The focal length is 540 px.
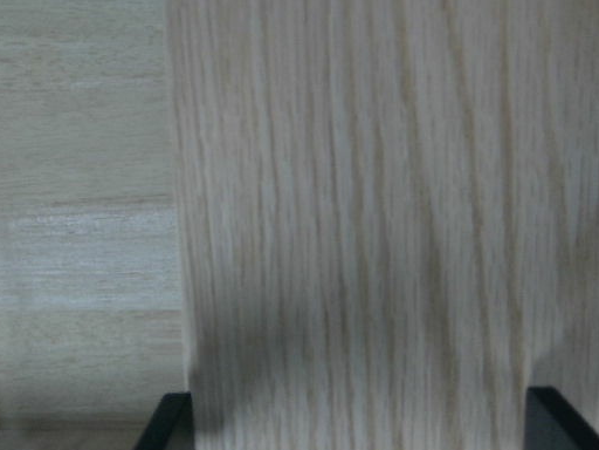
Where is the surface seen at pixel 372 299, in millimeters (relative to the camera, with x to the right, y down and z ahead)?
(20, 20, 149)

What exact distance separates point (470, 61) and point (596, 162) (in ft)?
0.139

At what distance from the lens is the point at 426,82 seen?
0.142 metres

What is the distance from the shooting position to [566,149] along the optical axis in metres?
0.141

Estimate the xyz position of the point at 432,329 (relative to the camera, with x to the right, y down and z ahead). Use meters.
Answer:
(0.036, 0.029, 0.149)

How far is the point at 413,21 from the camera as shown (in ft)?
0.460

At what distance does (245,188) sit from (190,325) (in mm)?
41

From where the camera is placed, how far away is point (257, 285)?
0.150m

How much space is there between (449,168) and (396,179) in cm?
1.5

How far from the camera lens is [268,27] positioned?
14.3cm

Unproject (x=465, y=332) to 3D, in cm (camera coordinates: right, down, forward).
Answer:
(4.6, 2.9, 14.9)

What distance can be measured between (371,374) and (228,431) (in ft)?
0.143

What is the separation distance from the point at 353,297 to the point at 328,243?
1.6 centimetres

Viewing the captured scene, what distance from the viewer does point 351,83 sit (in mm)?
143

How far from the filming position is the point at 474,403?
15.2 centimetres

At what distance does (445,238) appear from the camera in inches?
5.73

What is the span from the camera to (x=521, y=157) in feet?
0.466
